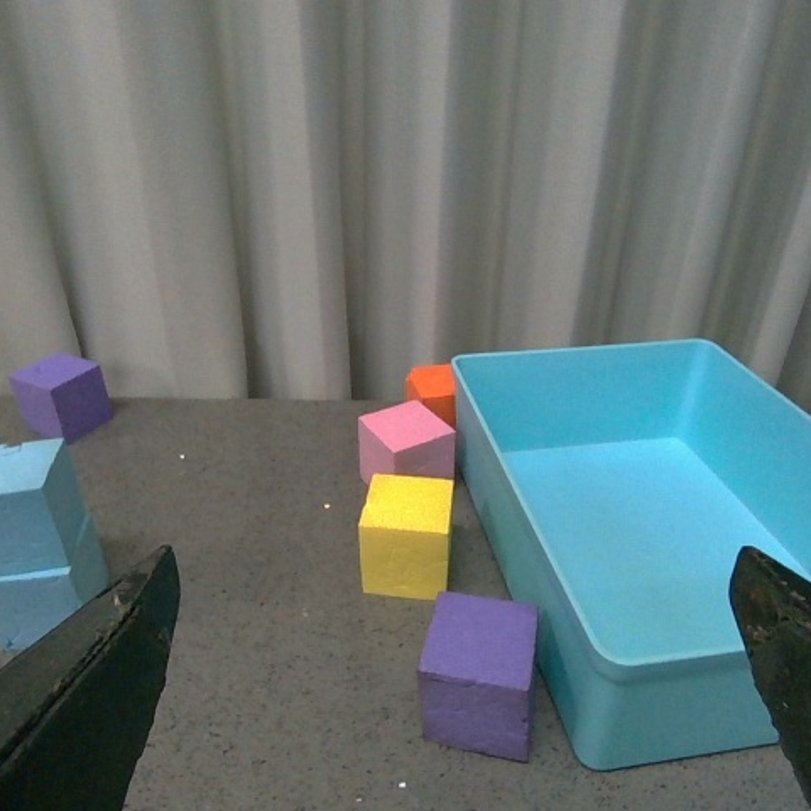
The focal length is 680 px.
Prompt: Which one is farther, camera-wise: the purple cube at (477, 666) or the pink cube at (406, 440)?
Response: pink cube

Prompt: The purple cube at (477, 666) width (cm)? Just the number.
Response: 5.6

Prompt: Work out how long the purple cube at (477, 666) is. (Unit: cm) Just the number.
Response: 7.9

